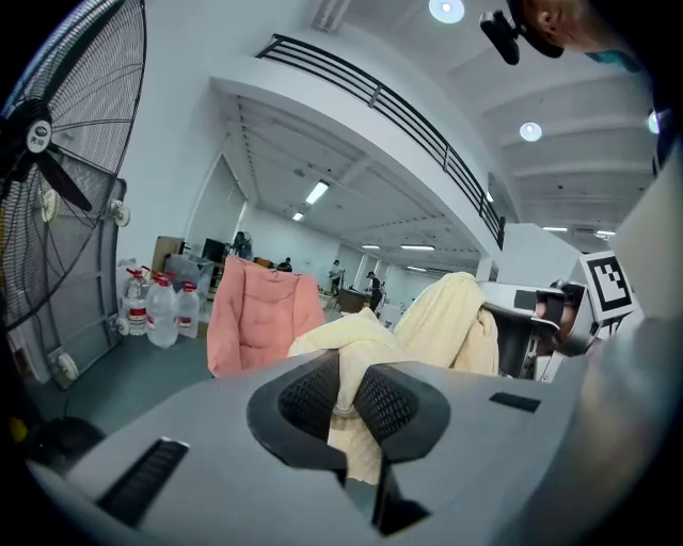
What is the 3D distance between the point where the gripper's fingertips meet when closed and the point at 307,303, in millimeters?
1104

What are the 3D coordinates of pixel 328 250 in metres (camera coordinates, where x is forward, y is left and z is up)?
(7.296, 0.646, 1.016)

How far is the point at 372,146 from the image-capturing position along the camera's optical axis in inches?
66.09

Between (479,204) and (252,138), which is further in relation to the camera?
(479,204)

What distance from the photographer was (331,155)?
2.453 meters

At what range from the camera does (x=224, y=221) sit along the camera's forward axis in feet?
12.999

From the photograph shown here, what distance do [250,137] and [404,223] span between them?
4175 mm

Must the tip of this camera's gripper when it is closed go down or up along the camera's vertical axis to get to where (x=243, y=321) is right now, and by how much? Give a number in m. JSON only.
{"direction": "down", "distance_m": 0.259}

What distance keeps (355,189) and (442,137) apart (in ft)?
6.979

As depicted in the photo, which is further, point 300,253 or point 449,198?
point 300,253

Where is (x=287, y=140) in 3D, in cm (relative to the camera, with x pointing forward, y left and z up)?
(226.2, 94.6, 229.1)

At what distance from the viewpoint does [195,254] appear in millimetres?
2822

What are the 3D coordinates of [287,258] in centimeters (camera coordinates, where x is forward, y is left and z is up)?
(675.8, 235.9, 59.3)

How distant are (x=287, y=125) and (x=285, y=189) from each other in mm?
2764

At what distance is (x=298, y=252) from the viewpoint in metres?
6.870

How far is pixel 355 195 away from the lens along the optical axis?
3737 millimetres

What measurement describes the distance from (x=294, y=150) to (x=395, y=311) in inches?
248.52

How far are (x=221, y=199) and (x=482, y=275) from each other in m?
6.876

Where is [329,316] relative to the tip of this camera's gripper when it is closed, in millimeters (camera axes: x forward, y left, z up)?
(4791, 414, -1311)

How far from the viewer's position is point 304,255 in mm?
6979

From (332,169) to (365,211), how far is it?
6.166 ft

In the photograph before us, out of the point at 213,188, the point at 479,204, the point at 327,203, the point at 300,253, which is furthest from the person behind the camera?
the point at 300,253

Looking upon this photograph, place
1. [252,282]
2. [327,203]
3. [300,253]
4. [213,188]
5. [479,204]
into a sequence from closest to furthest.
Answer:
1. [252,282]
2. [213,188]
3. [479,204]
4. [327,203]
5. [300,253]

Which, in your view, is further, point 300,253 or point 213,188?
point 300,253

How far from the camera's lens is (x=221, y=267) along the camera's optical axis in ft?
9.795

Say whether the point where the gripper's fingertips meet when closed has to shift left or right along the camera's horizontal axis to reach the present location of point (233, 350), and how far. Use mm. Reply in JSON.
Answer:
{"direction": "left", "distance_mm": 511}

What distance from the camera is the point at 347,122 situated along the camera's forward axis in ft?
4.771
